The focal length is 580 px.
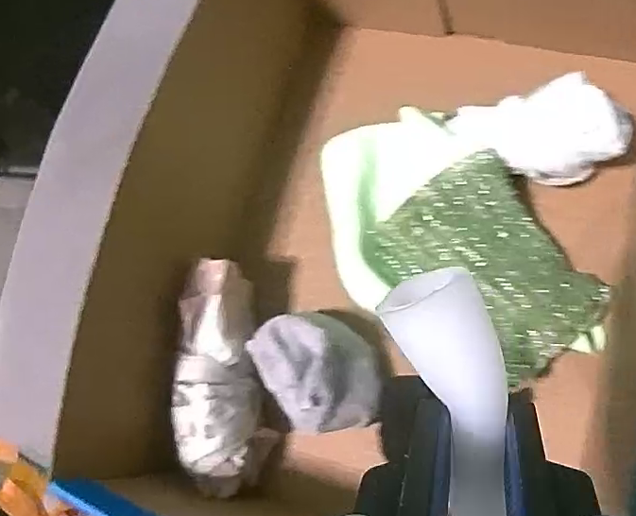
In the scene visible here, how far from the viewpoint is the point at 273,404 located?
1.015ft

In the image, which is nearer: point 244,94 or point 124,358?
point 124,358

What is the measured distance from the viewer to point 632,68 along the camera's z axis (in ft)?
0.926

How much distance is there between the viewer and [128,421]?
0.273 metres

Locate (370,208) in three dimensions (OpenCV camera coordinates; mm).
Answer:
(28, -27, 310)

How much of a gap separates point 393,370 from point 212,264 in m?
0.107

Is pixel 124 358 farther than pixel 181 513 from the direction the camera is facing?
Yes

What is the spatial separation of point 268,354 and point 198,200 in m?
0.090

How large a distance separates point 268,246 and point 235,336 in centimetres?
6.7

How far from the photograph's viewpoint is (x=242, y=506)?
0.275 metres

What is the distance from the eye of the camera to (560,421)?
255 mm

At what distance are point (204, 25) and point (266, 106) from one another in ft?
0.258

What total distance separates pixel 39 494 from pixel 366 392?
966 millimetres

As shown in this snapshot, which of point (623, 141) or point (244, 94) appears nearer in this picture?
point (623, 141)

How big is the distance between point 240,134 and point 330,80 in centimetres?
7.0

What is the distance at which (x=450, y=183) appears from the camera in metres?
0.271

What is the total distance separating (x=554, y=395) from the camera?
25.9 cm

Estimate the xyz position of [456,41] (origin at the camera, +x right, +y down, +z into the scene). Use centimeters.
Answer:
(7.9, -13.2, 32.7)

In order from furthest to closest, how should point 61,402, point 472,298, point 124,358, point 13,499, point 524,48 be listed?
point 13,499, point 524,48, point 124,358, point 61,402, point 472,298

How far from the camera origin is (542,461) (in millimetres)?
91

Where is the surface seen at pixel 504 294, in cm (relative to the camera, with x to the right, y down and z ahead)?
(8.5, 1.7, 25.5)

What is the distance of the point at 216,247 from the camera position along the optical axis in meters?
0.324

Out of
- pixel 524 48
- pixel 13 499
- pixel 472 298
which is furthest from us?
pixel 13 499
